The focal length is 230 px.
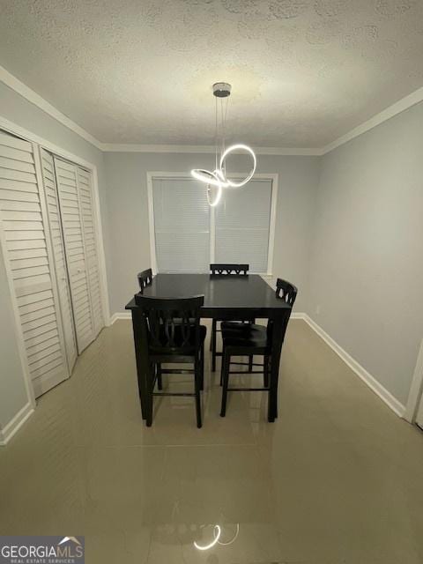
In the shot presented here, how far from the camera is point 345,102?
1.91 metres

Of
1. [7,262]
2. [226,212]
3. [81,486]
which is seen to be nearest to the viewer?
[81,486]

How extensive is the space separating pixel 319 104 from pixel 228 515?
293 centimetres

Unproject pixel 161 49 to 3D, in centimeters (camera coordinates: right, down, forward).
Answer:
(-29, -134, 133)

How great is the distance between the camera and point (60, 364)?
7.07 ft

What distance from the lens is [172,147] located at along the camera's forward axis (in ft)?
10.1

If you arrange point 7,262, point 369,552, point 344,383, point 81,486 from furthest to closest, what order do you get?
point 344,383 > point 7,262 > point 81,486 > point 369,552

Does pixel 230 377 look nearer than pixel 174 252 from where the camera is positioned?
Yes

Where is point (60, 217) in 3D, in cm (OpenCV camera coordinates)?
(-143, -61, 218)

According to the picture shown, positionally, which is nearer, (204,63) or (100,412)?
(204,63)

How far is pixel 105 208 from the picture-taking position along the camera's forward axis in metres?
3.15

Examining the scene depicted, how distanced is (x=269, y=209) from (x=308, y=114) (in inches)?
51.8

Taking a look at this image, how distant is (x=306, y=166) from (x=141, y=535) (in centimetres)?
387

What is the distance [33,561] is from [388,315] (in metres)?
2.67

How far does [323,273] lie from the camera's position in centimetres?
309

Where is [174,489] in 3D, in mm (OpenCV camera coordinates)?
(-211, 1170, 1302)

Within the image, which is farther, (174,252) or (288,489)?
(174,252)

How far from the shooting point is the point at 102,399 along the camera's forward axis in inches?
77.4

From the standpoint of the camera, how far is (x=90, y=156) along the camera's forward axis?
2.73 m

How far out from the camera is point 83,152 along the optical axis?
8.43 feet

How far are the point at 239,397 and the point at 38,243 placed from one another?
2.10 meters

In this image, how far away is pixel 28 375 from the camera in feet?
5.83

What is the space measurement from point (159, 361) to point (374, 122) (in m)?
2.81
